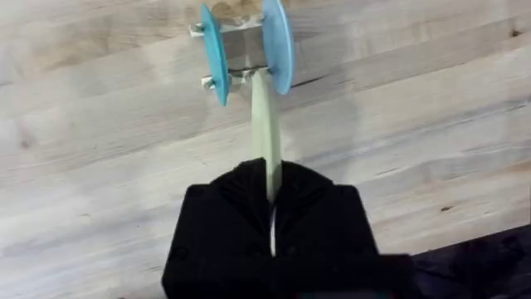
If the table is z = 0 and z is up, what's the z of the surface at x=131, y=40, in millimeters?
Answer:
0 mm.
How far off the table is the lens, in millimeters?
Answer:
435 mm.
